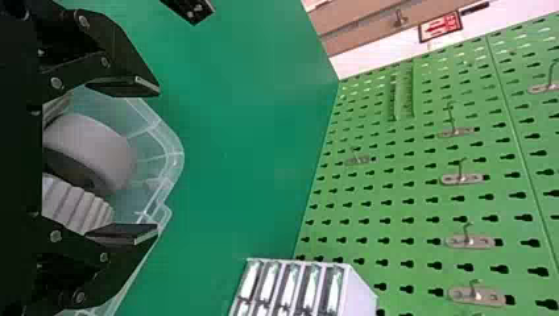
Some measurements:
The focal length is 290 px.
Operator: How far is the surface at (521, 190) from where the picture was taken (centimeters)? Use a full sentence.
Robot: The distance between the lens and the surface at (521, 190) is 55.0 centimeters.
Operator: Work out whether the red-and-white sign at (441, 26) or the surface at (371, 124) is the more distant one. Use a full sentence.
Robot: Comparing how far the red-and-white sign at (441, 26) and the surface at (371, 124) are from the camera, the farther is the red-and-white sign at (441, 26).
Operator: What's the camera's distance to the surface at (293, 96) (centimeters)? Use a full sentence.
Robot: The surface at (293, 96) appears at a camera distance of 83.6 centimeters.
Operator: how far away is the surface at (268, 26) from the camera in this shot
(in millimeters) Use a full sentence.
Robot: From the lens, the surface at (268, 26) is about 772 millimeters away.
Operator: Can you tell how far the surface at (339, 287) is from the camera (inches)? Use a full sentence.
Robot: In camera coordinates, the surface at (339, 287) has a depth of 17.7 inches.
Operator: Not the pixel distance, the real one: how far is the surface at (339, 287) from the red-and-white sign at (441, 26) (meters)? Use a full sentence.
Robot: The real-world distance between the surface at (339, 287) and the red-and-white sign at (441, 26) is approximately 1.311 meters.
